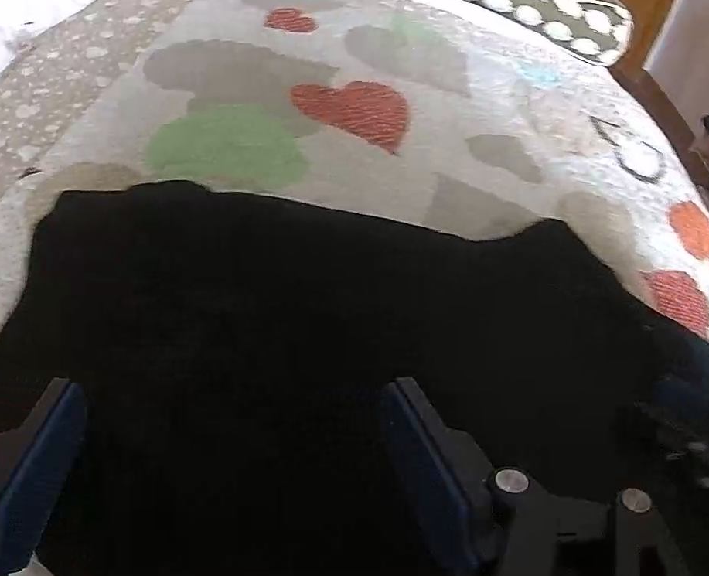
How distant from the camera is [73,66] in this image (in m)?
0.282

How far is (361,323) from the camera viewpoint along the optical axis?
0.190 metres

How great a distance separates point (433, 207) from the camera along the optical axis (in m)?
0.291

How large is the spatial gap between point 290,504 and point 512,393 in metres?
0.113

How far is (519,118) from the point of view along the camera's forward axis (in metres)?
0.404

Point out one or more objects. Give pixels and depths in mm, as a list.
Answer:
- quilt (411, 59): 402 mm

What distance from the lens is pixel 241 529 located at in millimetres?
124

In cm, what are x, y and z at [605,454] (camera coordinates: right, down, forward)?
(12.5, 7.9, 19.7)

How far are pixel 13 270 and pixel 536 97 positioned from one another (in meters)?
0.469

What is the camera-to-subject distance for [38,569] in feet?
0.383

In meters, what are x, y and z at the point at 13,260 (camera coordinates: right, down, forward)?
(-0.160, -0.012, 0.184)

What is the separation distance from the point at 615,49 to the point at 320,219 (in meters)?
0.657

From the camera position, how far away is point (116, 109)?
0.876 ft

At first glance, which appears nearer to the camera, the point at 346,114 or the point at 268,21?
the point at 346,114

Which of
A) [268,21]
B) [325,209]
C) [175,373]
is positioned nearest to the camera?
[175,373]

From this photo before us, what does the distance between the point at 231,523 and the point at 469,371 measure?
0.117 meters

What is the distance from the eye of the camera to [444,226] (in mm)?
283
